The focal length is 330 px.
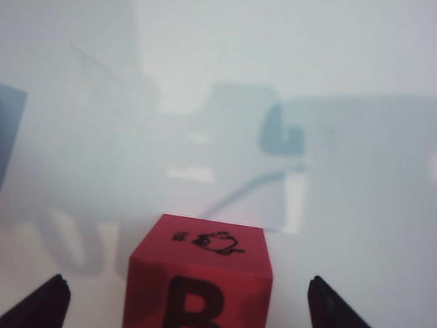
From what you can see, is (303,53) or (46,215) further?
(46,215)

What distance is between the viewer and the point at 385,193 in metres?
0.150

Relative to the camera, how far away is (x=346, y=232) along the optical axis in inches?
6.08

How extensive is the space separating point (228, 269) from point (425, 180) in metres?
0.103

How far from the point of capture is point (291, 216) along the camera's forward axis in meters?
0.155

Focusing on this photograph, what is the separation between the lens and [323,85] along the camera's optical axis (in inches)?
5.70

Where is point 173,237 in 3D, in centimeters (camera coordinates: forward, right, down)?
(12.9, -1.7, 2.9)

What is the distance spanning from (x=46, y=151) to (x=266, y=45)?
0.376 feet

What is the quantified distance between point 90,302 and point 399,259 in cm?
15.4

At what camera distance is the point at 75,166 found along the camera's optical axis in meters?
0.159

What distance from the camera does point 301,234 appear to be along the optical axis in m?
0.156

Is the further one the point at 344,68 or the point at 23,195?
the point at 23,195

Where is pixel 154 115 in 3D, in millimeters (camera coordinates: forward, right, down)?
(152, -30, -23)

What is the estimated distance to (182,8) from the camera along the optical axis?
144 millimetres

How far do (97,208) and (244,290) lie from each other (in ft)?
0.293

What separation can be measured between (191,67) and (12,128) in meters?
0.091

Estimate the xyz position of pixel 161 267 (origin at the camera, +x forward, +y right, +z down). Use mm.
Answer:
(107, -19, 34)

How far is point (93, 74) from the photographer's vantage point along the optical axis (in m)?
0.151

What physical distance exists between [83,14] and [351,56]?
0.120 m

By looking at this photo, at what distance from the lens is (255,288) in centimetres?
10.6

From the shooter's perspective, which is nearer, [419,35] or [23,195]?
[419,35]
